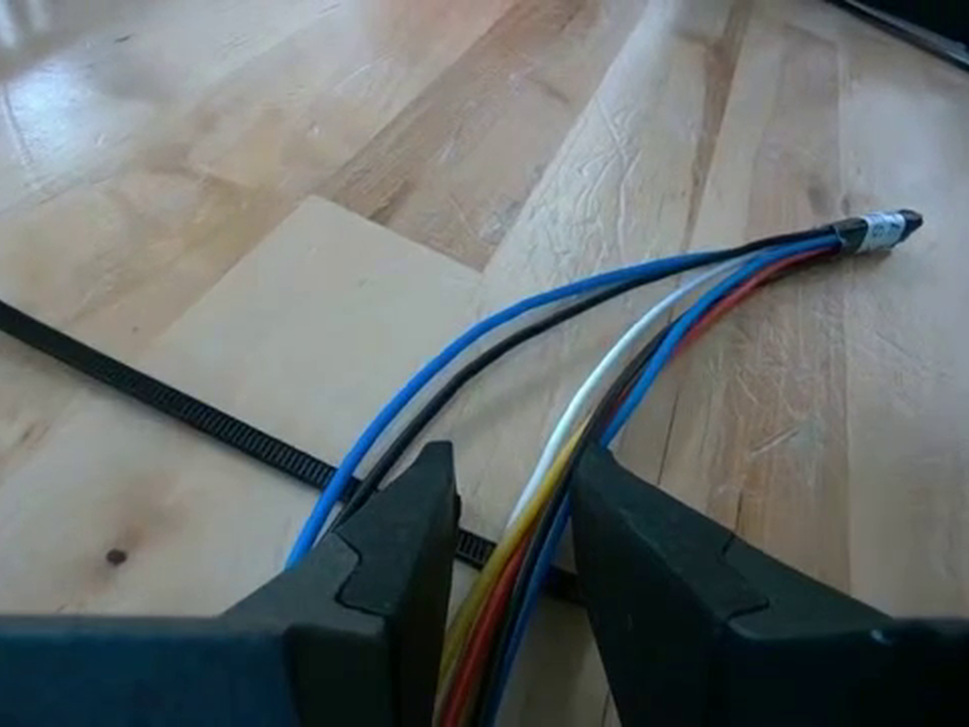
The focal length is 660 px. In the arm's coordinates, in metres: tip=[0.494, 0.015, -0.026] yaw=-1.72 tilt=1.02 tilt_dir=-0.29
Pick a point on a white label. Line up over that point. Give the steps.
White label: at (881, 229)
Spot straight below the gripper: (474, 531)
Offset right in the image ≈ 0.138 m
Offset up in the image ≈ 0.113 m
Image right, in the arm's axes = (cos(yaw), sin(yaw)) = (cos(-1.72), sin(-1.72)) = (-0.149, -0.989)
Image up, in the arm's axes = (-sin(yaw), cos(yaw)) = (0.989, -0.149)
Move = offset right × image right + offset up × image up = 0.138 × (-0.149, -0.989) + 0.113 × (0.989, -0.149) = (0.091, -0.153) m
New position = tip + move = (0.494, 0.015) + (0.091, -0.153) = (0.585, -0.138) m
Length of the move = √(0.091² + (-0.153)²) = 0.178 m
Lined up to begin with (within 0.02 m)? 0.178 ≥ 0.02, so no
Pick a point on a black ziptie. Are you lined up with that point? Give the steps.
Black ziptie: at (25, 326)
Spot straight below the gripper: (474, 531)
Offset right in the image ≈ -0.092 m
Offset up in the image ≈ 0.035 m
Image right, in the arm's axes = (cos(yaw), sin(yaw)) = (cos(-1.72), sin(-1.72)) = (-0.149, -0.989)
Image up, in the arm's axes = (-sin(yaw), cos(yaw)) = (0.989, -0.149)
Move = offset right × image right + offset up × image up = -0.092 × (-0.149, -0.989) + 0.035 × (0.989, -0.149) = (0.048, 0.086) m
New position = tip + move = (0.494, 0.015) + (0.048, 0.086) = (0.542, 0.101) m
Length of the move = √(0.048² + 0.086²) = 0.098 m
Lined up (within 0.02 m)? 0.098 ≥ 0.02, so no
